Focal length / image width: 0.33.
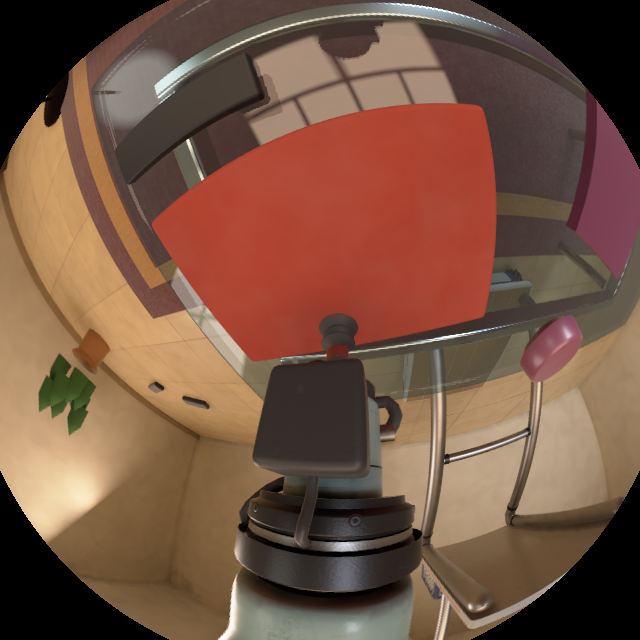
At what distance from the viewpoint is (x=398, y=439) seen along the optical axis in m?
2.022

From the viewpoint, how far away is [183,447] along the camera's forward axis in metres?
2.495

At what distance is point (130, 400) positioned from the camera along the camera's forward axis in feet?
6.099

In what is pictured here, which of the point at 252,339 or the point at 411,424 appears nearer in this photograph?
the point at 252,339

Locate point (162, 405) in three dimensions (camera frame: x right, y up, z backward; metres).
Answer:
(-2.061, -1.119, -2.097)

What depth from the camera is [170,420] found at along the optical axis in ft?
7.942

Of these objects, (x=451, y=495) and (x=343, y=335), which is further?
(x=451, y=495)

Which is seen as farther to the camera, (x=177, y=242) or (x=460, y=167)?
(x=177, y=242)

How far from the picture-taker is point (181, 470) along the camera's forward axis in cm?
226.8

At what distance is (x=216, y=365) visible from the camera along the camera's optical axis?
1182mm

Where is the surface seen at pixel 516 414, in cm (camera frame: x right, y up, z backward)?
(264.3, -127.1, -178.8)

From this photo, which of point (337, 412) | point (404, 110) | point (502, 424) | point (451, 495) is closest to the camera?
point (337, 412)

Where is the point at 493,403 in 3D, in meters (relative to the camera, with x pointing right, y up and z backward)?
(1.648, -0.793, -1.440)

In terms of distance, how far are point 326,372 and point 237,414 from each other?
6.730 feet

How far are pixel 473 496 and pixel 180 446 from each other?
162.41 inches

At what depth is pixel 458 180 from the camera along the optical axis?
3.96 inches

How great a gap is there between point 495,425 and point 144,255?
146.03 inches

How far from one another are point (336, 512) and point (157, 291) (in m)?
1.090

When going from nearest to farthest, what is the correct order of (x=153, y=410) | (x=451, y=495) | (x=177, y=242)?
(x=177, y=242) < (x=451, y=495) < (x=153, y=410)

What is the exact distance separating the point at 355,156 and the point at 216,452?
375.6cm

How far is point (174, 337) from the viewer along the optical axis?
1.038 metres

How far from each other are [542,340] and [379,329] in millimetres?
299

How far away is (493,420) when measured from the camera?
5.945 ft
